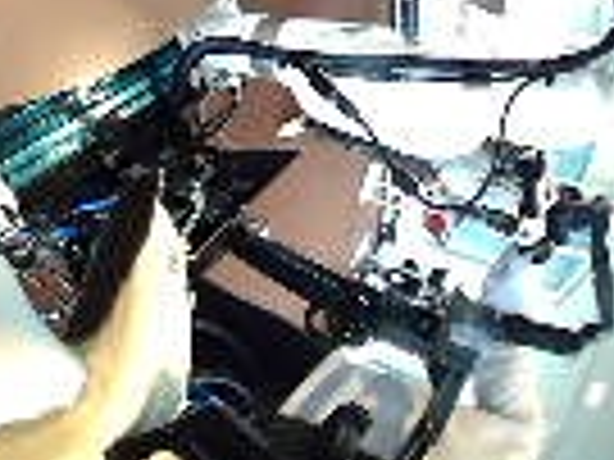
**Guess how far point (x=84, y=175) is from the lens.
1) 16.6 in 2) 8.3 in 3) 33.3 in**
1) 16.6 in

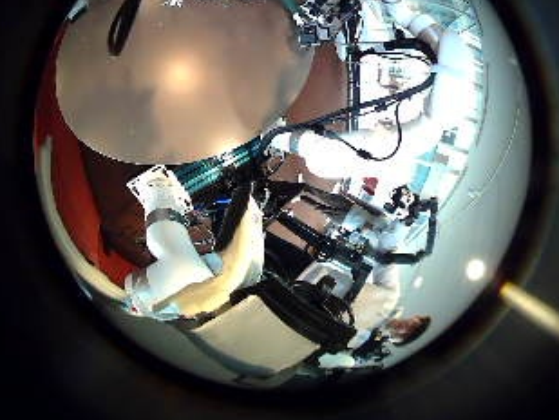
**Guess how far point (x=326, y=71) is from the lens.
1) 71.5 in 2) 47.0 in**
2) 47.0 in

